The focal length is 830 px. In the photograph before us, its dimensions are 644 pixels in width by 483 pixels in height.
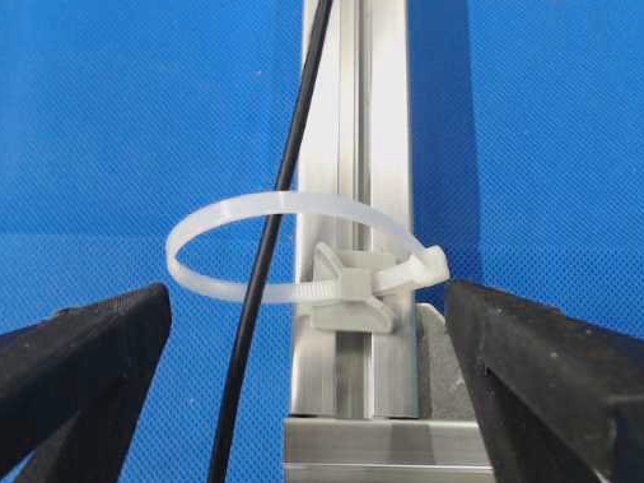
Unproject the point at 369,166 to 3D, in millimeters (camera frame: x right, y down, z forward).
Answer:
(12, -20, 216)

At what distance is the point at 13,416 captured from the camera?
8.8cm

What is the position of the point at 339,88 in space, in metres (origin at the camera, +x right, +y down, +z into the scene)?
(0.005, -0.042, 0.227)

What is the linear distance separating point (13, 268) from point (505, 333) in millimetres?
161

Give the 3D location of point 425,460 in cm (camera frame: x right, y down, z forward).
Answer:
(2.3, 4.9, 18.3)

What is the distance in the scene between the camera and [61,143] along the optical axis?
9.90 inches

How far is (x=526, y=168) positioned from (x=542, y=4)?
0.208ft

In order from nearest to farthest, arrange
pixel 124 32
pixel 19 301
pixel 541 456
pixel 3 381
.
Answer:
pixel 3 381
pixel 541 456
pixel 19 301
pixel 124 32

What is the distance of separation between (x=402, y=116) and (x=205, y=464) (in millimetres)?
104

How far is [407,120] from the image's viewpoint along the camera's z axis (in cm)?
21.9

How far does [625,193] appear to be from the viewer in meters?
0.243

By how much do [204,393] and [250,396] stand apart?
0.012m

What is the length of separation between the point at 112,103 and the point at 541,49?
13.7cm

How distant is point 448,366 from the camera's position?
19.5 centimetres

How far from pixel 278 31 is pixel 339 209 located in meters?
0.128

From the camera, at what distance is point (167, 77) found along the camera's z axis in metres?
0.262

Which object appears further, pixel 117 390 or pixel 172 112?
pixel 172 112

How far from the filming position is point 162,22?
0.271 meters

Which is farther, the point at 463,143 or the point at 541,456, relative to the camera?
the point at 463,143

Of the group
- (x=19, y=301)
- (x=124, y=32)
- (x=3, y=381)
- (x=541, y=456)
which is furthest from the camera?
(x=124, y=32)

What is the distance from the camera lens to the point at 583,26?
270 millimetres

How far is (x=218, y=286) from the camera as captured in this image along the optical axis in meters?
0.180

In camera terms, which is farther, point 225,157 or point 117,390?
point 225,157
